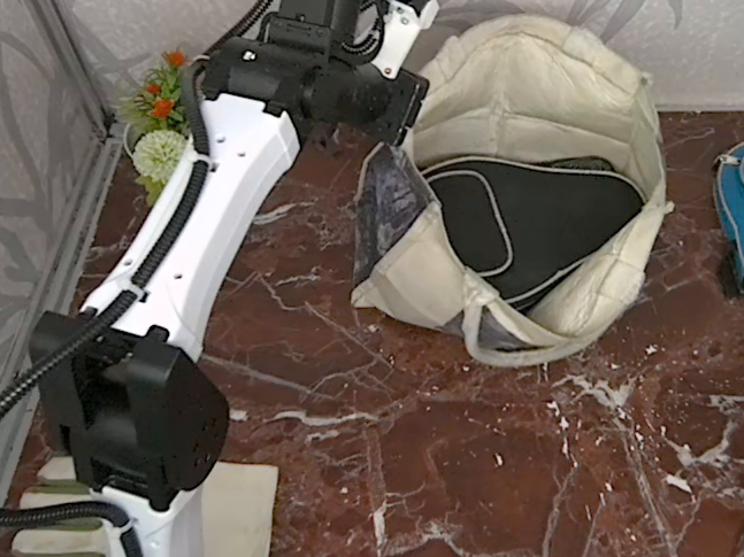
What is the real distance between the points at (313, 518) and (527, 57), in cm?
54.0
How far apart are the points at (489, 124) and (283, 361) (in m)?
0.375
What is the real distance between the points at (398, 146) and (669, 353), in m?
0.443
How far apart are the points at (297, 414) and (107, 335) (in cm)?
46.7
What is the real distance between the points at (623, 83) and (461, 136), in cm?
23.7
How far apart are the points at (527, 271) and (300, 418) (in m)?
0.301
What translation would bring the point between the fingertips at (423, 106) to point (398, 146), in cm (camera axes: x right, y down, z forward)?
-1.7, 4.6, -10.1
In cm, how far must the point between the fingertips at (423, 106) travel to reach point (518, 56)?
15.2
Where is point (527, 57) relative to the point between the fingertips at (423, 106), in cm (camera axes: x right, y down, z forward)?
11.1, -6.3, 8.8
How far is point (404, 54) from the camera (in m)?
0.757
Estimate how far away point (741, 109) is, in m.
1.256
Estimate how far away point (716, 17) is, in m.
1.159
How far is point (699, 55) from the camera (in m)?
1.210
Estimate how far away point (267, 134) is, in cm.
57.3
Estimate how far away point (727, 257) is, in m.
1.067
